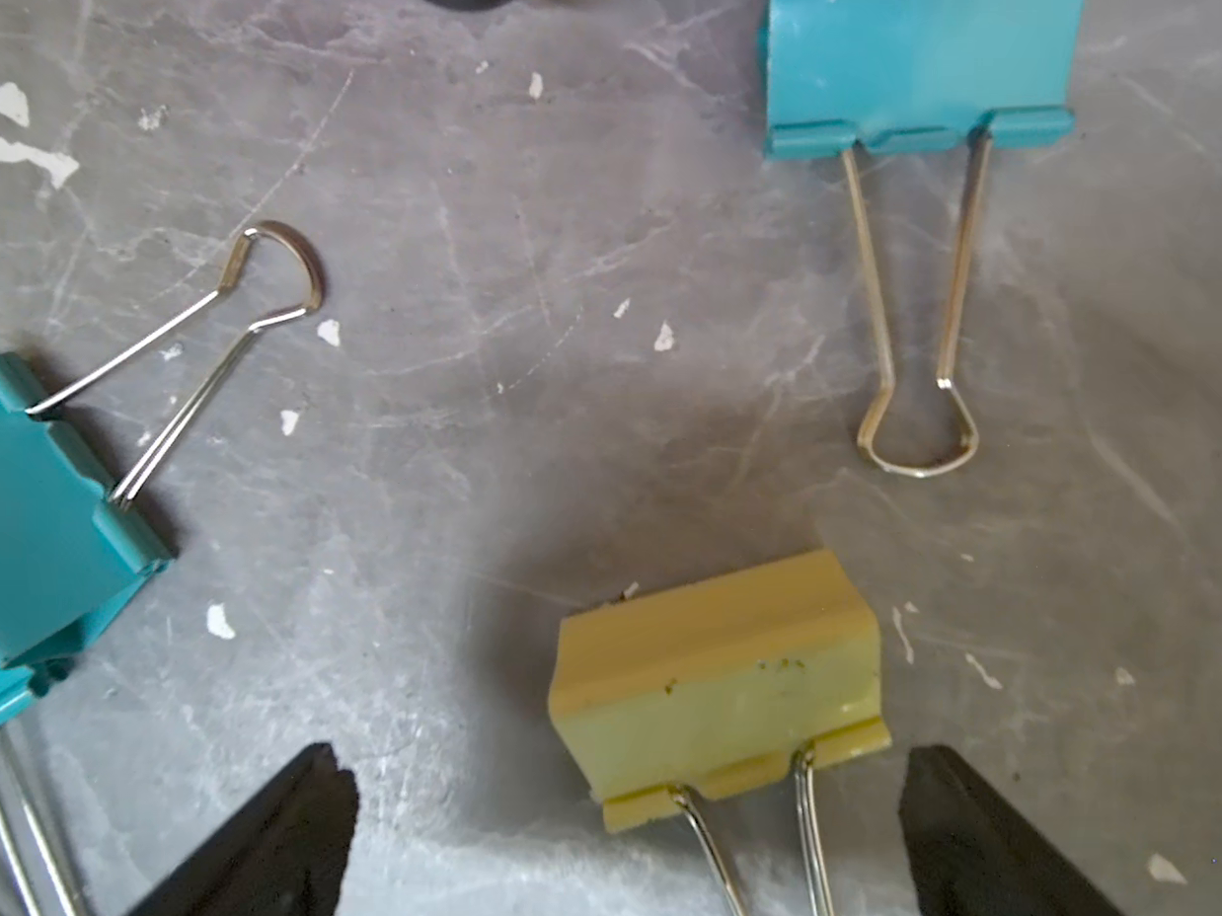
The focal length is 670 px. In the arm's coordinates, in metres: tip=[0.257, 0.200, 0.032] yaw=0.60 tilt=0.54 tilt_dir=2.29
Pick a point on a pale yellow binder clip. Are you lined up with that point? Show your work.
Pale yellow binder clip: at (717, 683)
Going straight down, the gripper lands at: (622, 752)
Gap right in the picture ≈ 0.015 m
Gap up in the picture ≈ 0.011 m
Picture right, in the arm's axes = (cos(yaw), sin(yaw)) = (cos(0.60), sin(0.60)) = (0.825, 0.565)
Picture up, in the arm's axes = (-sin(yaw), cos(yaw)) = (-0.565, 0.825)
Move = gap right × picture right + gap up × picture up = 0.015 × (0.825, 0.565) + 0.011 × (-0.565, 0.825) = (0.006, 0.018) m
Goal = tip + move = (0.257, 0.200) + (0.006, 0.018) = (0.263, 0.218) m
Length of the move = √(0.006² + 0.018²) = 0.019 m
Lined up (within 0.02 m)? 0.019 < 0.02, so yes
